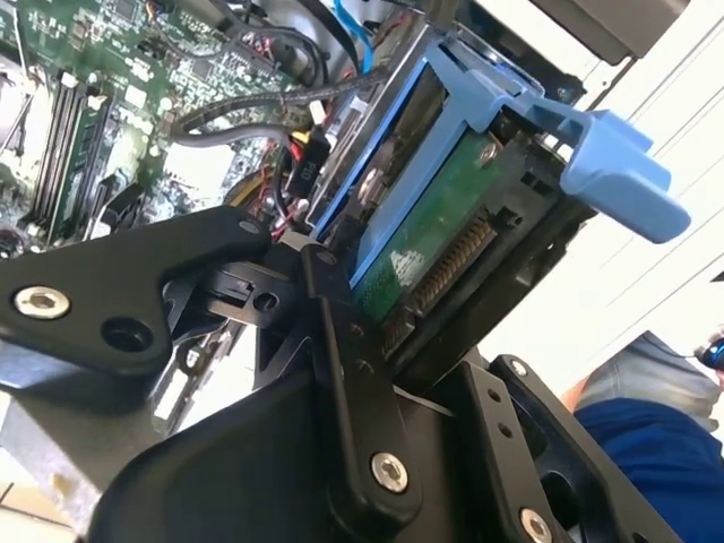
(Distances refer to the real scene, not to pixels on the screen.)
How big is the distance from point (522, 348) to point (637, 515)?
1.312ft

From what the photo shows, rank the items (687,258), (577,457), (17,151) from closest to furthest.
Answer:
(577,457) → (17,151) → (687,258)

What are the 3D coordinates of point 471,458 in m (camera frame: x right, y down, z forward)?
(0.022, 0.037, 0.087)

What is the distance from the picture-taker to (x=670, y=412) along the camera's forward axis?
2.475 ft

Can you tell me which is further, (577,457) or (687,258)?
(687,258)

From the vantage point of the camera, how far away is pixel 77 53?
0.321m

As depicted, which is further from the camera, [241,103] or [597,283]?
[597,283]

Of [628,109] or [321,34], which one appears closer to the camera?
[321,34]

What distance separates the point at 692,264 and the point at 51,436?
483 mm

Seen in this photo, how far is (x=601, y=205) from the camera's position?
0.257 feet

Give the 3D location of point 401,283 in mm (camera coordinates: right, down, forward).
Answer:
(10, 3, 114)

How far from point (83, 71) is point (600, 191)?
374 millimetres

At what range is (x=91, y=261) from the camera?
76mm

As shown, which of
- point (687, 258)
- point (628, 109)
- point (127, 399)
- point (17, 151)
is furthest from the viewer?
point (687, 258)

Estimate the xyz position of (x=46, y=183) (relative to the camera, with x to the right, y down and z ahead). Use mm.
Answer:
(-261, -72, 369)

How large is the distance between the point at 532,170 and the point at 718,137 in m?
0.355

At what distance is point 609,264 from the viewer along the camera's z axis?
406 millimetres

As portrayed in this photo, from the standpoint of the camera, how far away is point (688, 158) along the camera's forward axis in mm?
350

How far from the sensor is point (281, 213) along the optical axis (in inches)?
11.75

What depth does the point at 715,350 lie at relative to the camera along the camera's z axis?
0.566 meters

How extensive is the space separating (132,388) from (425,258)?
6.9 centimetres

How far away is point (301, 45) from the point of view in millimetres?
307

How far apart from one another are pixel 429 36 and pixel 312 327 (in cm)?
14.3
